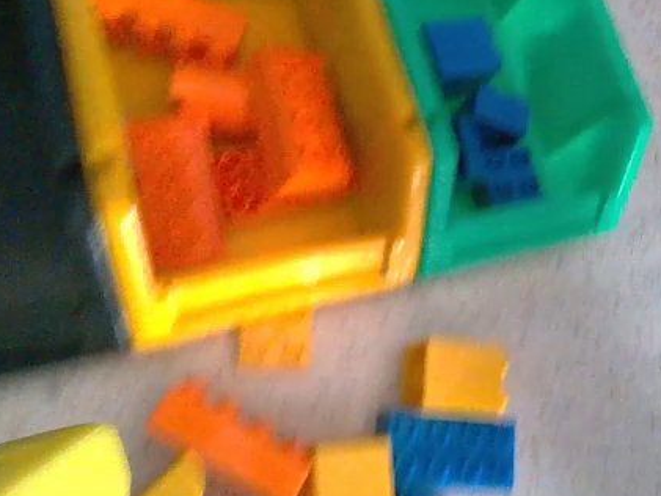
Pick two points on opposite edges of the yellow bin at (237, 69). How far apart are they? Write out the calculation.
True span ~ 12.2 cm
Edges: (74, 110), (390, 31)
Span in pixels = sqrt((390 - 74)**2 + (110 - 31)**2) = 326 px
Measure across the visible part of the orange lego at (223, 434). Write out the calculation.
True span ~ 6.2 cm
Edges: (164, 400), (304, 481)
Span in pixels = sqrt((304 - 164)**2 + (481 - 400)**2) = 162 px
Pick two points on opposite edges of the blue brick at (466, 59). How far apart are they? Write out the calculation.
True span ~ 3.6 cm
Edges: (453, 20), (475, 86)
Span in pixels = sqrt((475 - 453)**2 + (86 - 20)**2) = 70 px
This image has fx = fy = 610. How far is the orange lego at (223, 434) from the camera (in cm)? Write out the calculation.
Depth = focal length * true span / span in pixels = 610 * 6.2 / 162 = 23.3 cm
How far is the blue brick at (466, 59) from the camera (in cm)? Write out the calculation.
Depth = focal length * true span / span in pixels = 610 * 3.6 / 70 = 31.4 cm
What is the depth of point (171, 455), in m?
0.254
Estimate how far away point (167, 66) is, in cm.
29.1
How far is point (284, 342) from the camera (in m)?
0.272
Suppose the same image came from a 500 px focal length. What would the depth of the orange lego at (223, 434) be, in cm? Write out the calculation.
Depth = focal length * true span / span in pixels = 500 * 6.2 / 162 = 19.1 cm
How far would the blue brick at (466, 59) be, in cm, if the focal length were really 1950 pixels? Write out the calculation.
Depth = focal length * true span / span in pixels = 1950 * 3.6 / 70 = 100.3 cm
